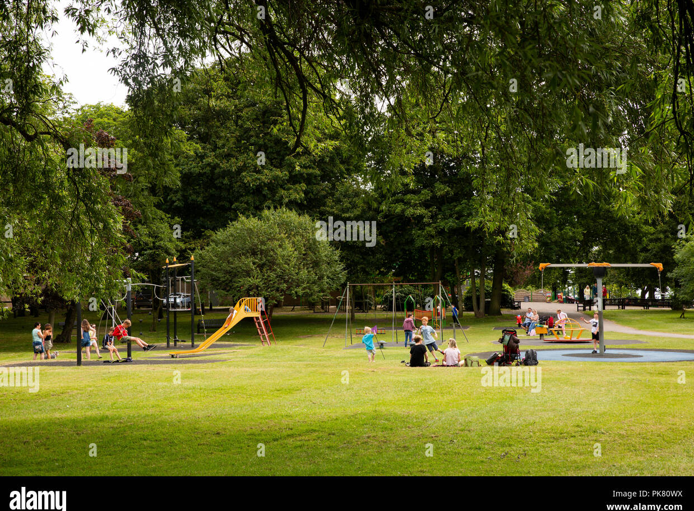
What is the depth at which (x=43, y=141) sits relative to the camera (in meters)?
10.1

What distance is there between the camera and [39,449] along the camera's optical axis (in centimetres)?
888

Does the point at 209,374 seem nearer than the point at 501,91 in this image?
No

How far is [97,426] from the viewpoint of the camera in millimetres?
10418

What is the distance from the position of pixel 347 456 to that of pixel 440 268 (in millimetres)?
33353

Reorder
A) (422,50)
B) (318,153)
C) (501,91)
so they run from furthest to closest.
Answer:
(318,153) → (422,50) → (501,91)

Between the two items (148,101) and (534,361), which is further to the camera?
(534,361)

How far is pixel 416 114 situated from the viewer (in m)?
10.3

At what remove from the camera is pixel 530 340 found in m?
27.8

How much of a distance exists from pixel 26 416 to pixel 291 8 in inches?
343

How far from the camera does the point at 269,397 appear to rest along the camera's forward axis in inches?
520

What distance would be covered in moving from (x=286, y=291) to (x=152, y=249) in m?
9.48

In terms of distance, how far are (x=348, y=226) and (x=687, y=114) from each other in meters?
34.9

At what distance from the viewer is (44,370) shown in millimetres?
19156

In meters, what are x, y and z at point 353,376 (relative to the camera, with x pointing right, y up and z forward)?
(0.17, -3.14, 16.05)

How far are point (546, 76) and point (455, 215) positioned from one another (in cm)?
3444

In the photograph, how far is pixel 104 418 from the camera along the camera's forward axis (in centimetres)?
1109

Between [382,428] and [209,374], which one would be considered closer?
[382,428]

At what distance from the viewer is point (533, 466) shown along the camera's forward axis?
25.3ft

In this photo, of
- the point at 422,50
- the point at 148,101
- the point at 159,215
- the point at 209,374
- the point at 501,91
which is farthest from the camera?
the point at 159,215

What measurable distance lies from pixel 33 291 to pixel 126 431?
1722 centimetres

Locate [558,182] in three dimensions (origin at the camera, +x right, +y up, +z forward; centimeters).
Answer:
(325, 112, 952)

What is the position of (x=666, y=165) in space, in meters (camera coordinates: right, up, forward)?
(3.80, 1.07, 7.39)
